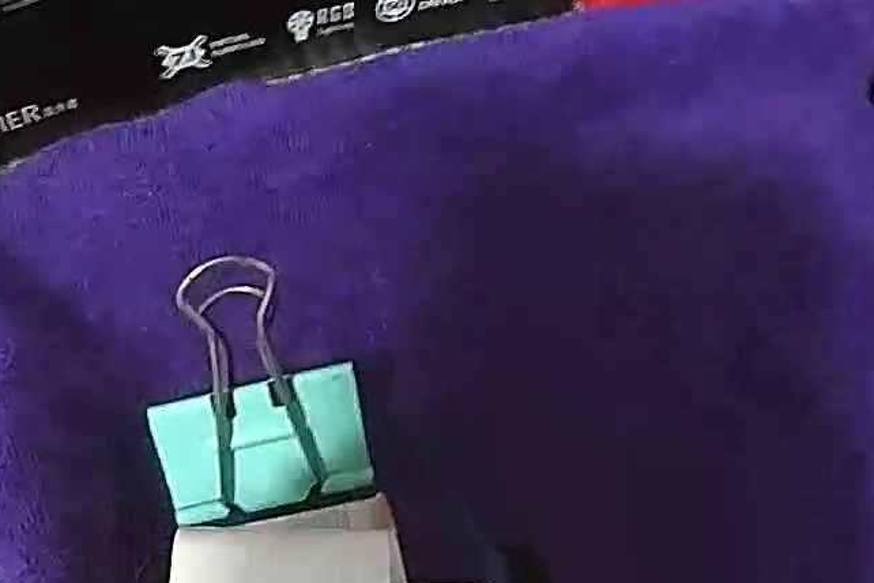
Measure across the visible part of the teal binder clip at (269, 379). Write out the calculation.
True span: about 3.9 cm
Opposite edges: (149, 409), (342, 362)
Span in pixels = sqrt((342 - 149)^2 + (409 - 362)^2) = 199 px
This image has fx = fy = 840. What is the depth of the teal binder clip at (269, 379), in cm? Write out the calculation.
Distance from the camera = focal length * true span / span in pixels = 840 * 3.9 / 199 = 16.5 cm
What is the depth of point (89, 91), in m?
0.216
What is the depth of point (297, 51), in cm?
23.1
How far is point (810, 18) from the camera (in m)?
0.208
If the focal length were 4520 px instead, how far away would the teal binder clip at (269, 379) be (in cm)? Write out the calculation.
Distance from the camera = focal length * true span / span in pixels = 4520 * 3.9 / 199 = 88.6 cm
